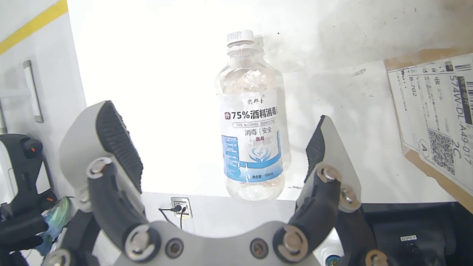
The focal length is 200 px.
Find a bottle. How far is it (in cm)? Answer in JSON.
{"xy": [257, 156], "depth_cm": 19.4}
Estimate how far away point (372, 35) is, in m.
0.194
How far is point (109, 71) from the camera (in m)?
0.330
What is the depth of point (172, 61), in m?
0.283
